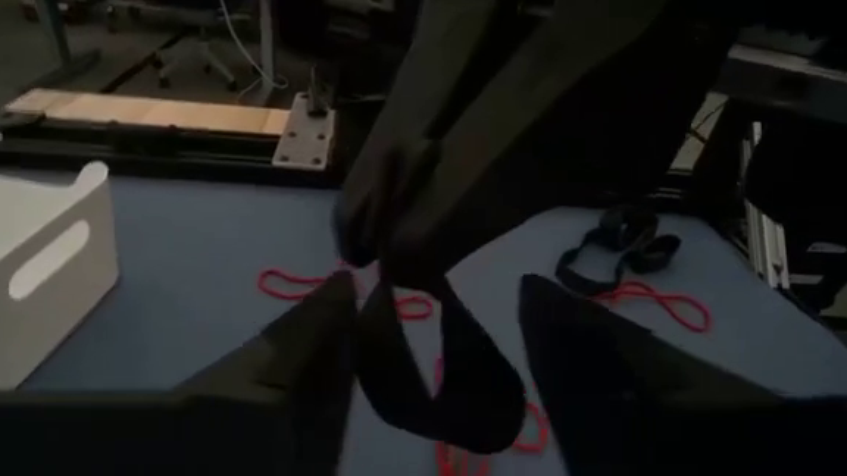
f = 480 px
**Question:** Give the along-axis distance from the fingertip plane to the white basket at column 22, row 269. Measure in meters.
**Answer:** 0.117 meters.

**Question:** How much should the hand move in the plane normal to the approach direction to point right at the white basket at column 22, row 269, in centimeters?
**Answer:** 20.1 centimeters left; 5.1 centimeters down.

